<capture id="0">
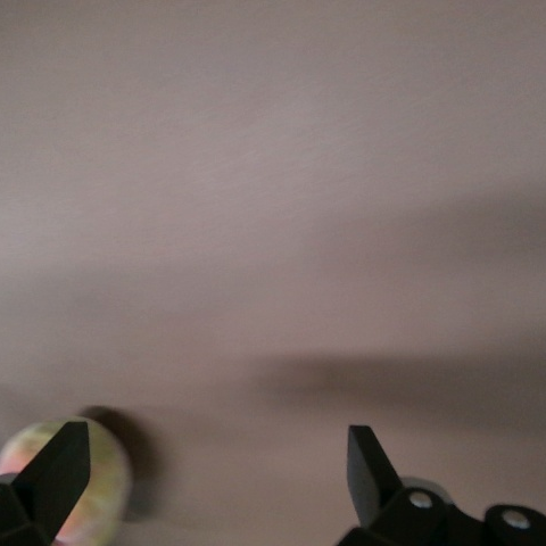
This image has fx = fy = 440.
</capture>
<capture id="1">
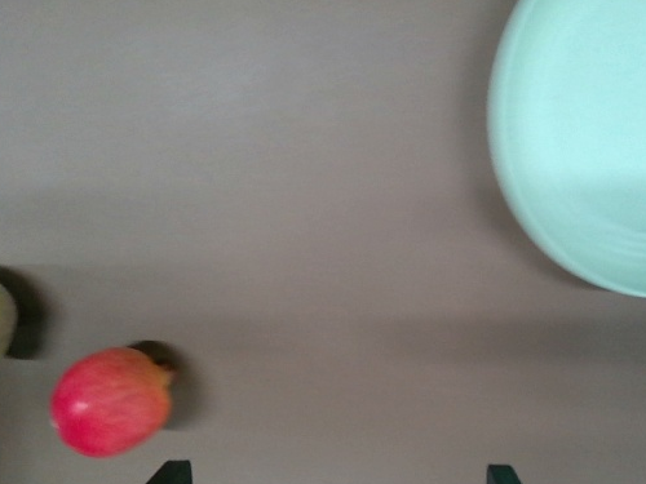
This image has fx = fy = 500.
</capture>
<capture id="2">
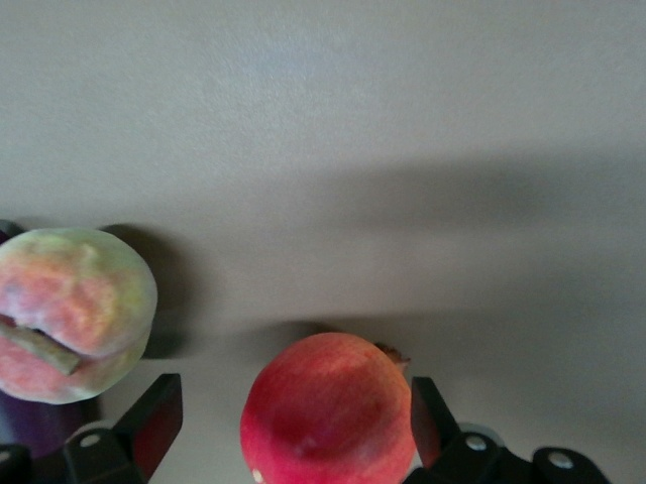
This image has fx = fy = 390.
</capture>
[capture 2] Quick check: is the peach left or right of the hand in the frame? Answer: left
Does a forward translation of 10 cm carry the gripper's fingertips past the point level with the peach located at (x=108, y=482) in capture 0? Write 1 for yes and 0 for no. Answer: 1
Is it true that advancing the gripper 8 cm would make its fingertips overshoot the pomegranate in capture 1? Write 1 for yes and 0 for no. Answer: 0
